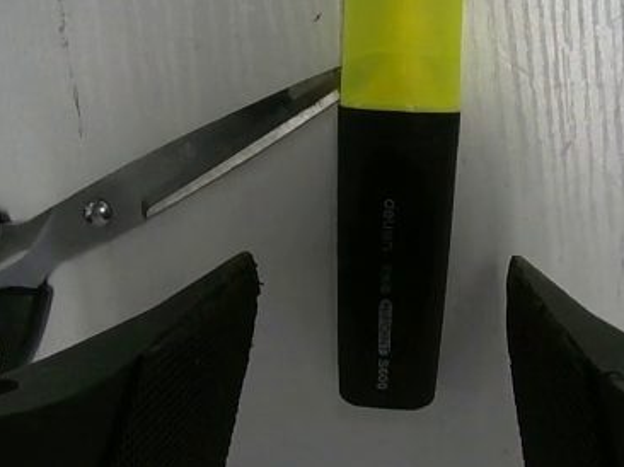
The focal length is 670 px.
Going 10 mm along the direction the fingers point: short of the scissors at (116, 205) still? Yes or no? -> yes
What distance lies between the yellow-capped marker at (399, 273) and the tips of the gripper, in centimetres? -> 0.8
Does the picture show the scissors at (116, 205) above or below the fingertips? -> above
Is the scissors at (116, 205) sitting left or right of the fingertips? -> left
